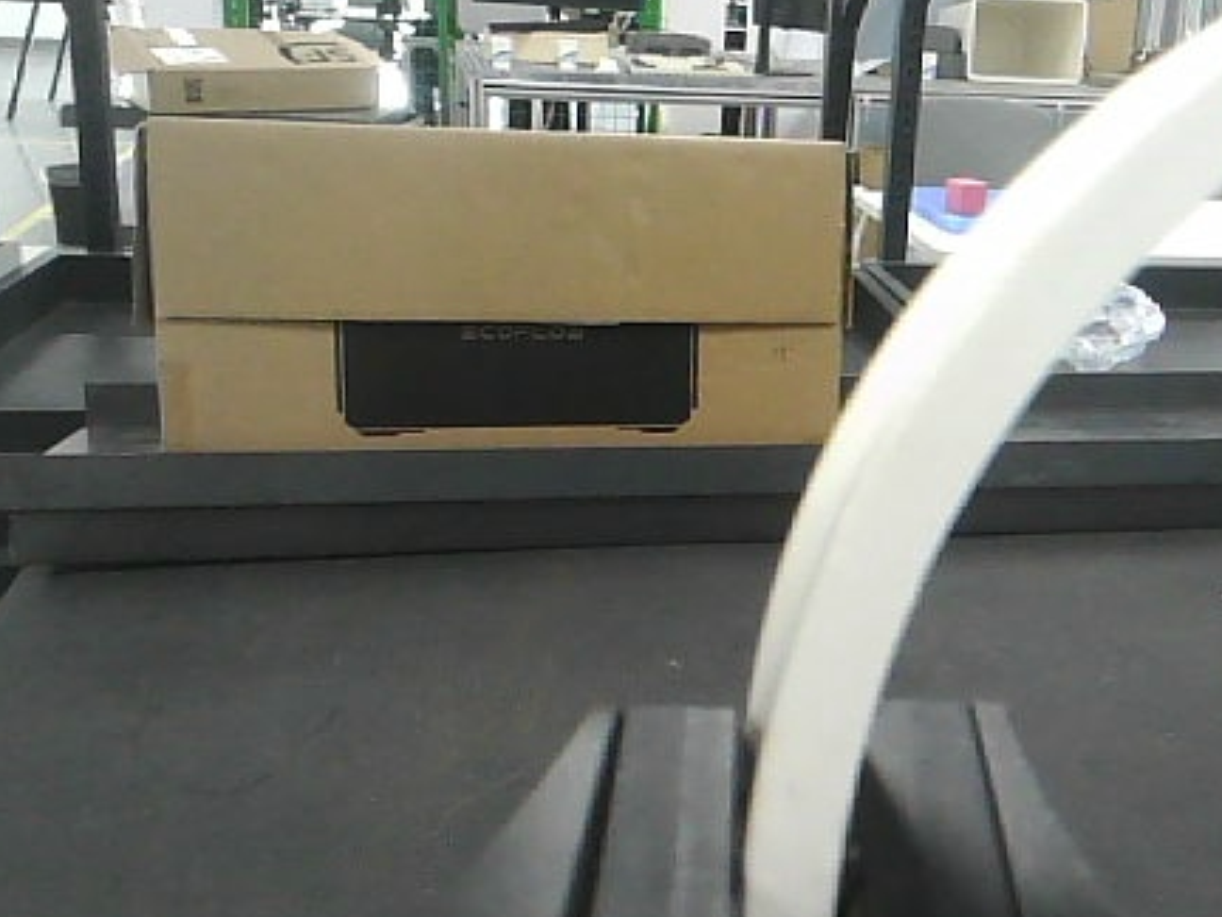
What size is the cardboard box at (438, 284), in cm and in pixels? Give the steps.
Real size ≈ 44.3 cm
Opposite edges: (156, 284), (841, 284)
Apparent size = 841 - 156 = 685 px
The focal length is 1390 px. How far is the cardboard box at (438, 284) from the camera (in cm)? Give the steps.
Depth = focal length * real size / apparent size = 1390 * 44.3 / 685 = 89.9 cm
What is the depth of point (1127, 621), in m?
0.920
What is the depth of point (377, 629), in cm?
84.9
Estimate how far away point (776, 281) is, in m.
0.966
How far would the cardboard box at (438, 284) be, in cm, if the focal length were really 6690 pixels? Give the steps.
Depth = focal length * real size / apparent size = 6690 * 44.3 / 685 = 432.7 cm
